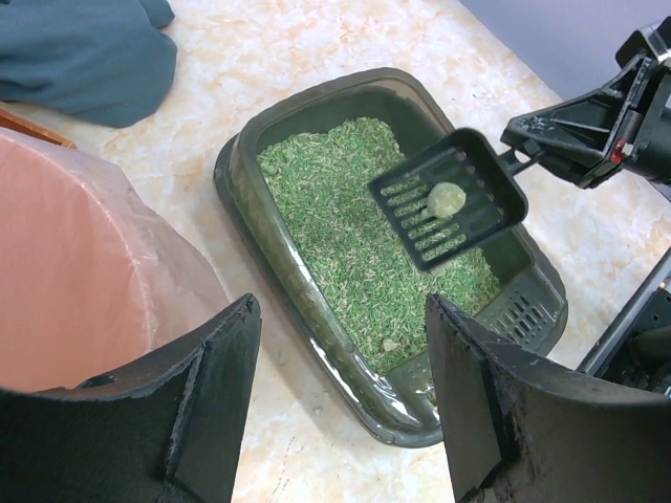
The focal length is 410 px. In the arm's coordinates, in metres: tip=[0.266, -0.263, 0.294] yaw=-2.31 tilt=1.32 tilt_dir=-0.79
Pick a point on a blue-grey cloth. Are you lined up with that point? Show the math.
Blue-grey cloth: pixel (94, 60)
Spot straight below the gripper: (290, 391)
Error right in the picture: about -0.221 m
Error up in the picture: about 0.300 m
Picture right, in the arm's axes = (cos(yaw), sin(yaw)) = (cos(-2.31), sin(-2.31)) = (-0.674, -0.739)
Picture up, in the arm's axes = (-sin(yaw), cos(yaw)) = (0.739, -0.674)
Move = error right * picture right + error up * picture up = -0.221 * (-0.674, -0.739) + 0.300 * (0.739, -0.674) = (0.371, -0.039) m
Target = tip + move = (0.266, -0.263) + (0.371, -0.039) = (0.637, -0.302) m
Distance to move = sqrt(0.371^2 + (-0.039)^2) = 0.373 m
Lined up (within 0.02 m)? 0.373 >= 0.02, so no
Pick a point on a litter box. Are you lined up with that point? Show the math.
Litter box: pixel (392, 403)
Spot straight below the gripper: (290, 391)
Error right in the picture: about 0.078 m
Error up in the picture: about -0.016 m
Picture right, in the arm's axes = (cos(yaw), sin(yaw)) = (cos(-2.31), sin(-2.31)) = (-0.674, -0.739)
Picture up, in the arm's axes = (-sin(yaw), cos(yaw)) = (0.739, -0.674)
Move = error right * picture right + error up * picture up = 0.078 * (-0.674, -0.739) + (-0.016) * (0.739, -0.674) = (-0.064, -0.047) m
Target = tip + move = (0.266, -0.263) + (-0.064, -0.047) = (0.202, -0.310) m
Distance to move = sqrt((-0.064)^2 + (-0.047)^2) = 0.079 m
Lined up (within 0.02 m)? 0.079 >= 0.02, so no
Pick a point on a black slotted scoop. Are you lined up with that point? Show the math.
Black slotted scoop: pixel (462, 159)
Spot straight below the gripper: (290, 391)
Error right in the picture: about 0.133 m
Error up in the picture: about 0.186 m
Picture right, in the arm's axes = (cos(yaw), sin(yaw)) = (cos(-2.31), sin(-2.31)) = (-0.674, -0.739)
Picture up, in the arm's axes = (-sin(yaw), cos(yaw)) = (0.739, -0.674)
Move = error right * picture right + error up * picture up = 0.133 * (-0.674, -0.739) + 0.186 * (0.739, -0.674) = (0.048, -0.224) m
Target = tip + move = (0.266, -0.263) + (0.048, -0.224) = (0.314, -0.487) m
Distance to move = sqrt(0.048^2 + (-0.224)^2) = 0.229 m
Lined up (within 0.02 m)? 0.229 >= 0.02, so no
